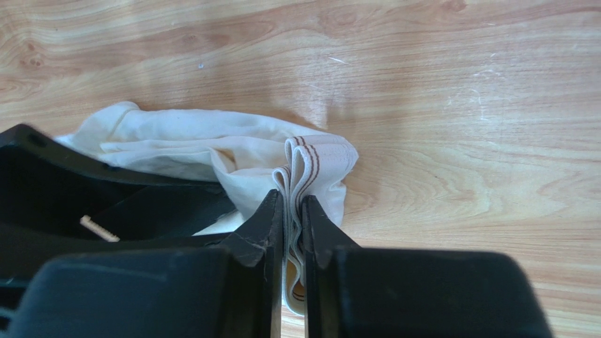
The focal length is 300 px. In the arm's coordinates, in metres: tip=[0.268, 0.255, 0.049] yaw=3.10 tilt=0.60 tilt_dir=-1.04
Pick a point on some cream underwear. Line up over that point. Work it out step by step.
Cream underwear: at (191, 149)
Spot straight below the gripper: (317, 175)
Error right in the picture ≈ -0.067 m
Error up in the picture ≈ 0.017 m
Picture right, in the arm's axes = (cos(yaw), sin(yaw)) = (cos(3.10), sin(3.10)) = (-0.999, 0.042)
Picture up, in the arm's axes = (-sin(yaw), cos(yaw)) = (-0.042, -0.999)
Move = error right × picture right + error up × picture up = -0.067 × (-0.999, 0.042) + 0.017 × (-0.042, -0.999) = (0.066, -0.020) m
New position = tip + move = (0.268, 0.255) + (0.066, -0.020) = (0.334, 0.235) m
Length of the move = √(0.066² + (-0.020)²) = 0.069 m
Already lined up (within 0.02 m)? 0.069 ≥ 0.02, so no
